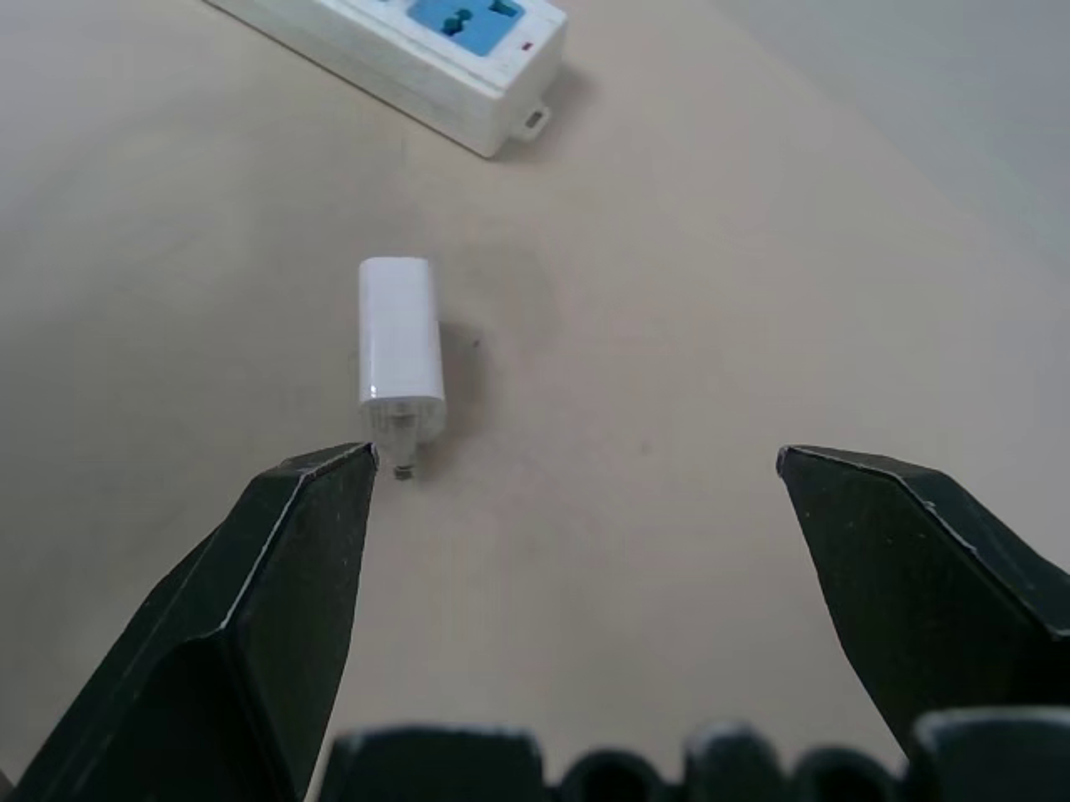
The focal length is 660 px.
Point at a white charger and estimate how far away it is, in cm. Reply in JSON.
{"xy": [403, 396], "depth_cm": 16.7}
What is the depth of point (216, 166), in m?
0.224
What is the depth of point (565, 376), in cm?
22.2
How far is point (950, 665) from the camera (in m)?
0.066
